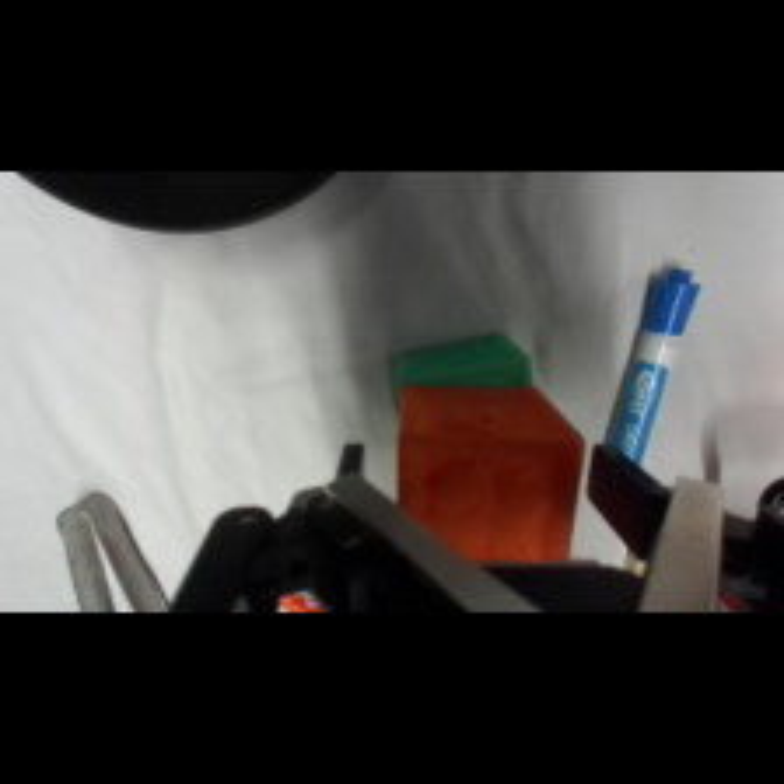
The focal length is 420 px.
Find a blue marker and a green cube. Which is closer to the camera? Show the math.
Blue marker: pixel (652, 369), depth ≈ 20.5 cm
Green cube: pixel (460, 365), depth ≈ 18.3 cm
Compare the depths: 18.3 < 20.5
Answer: green cube
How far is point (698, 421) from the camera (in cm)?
22.7
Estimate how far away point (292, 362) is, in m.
0.224
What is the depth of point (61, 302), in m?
0.219
